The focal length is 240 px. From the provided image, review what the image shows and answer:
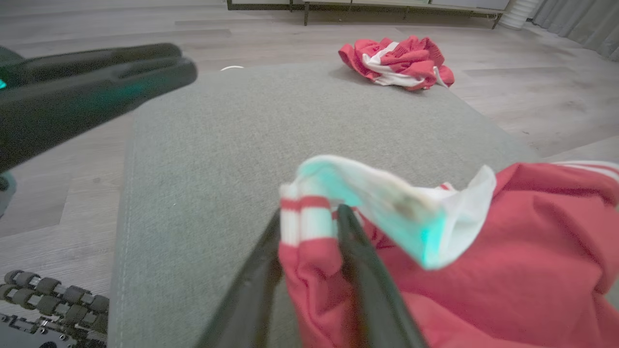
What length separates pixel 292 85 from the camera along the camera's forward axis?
33.7 cm

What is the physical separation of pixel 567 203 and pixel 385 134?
0.552 feet

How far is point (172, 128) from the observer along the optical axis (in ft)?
0.891

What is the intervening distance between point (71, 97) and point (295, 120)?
218 mm

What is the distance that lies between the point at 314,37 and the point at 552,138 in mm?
1387

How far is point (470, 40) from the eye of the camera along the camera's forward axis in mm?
1821

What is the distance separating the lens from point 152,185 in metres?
0.223

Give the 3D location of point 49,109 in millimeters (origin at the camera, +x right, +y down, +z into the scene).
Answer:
(-84, -27, 73)

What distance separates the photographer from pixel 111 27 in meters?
1.377

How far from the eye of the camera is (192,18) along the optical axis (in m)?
1.561

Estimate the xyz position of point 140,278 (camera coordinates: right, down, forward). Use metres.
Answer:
(-0.123, 0.062, 0.169)

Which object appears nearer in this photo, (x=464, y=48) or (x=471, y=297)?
(x=471, y=297)

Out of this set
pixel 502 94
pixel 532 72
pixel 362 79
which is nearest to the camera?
pixel 362 79

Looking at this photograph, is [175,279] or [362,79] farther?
[362,79]

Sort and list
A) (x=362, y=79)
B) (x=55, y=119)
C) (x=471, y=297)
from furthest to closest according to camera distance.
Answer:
(x=362, y=79), (x=471, y=297), (x=55, y=119)

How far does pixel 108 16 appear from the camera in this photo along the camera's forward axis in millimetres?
1503

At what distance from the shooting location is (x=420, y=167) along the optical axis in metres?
0.234

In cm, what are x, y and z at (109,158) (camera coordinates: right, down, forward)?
(-61.4, -10.7, 71.3)

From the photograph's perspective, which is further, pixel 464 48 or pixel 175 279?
pixel 464 48

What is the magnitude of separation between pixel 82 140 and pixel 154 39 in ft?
2.897

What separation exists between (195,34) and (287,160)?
1608 millimetres

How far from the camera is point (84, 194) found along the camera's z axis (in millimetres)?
611

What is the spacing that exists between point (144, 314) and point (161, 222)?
72 millimetres
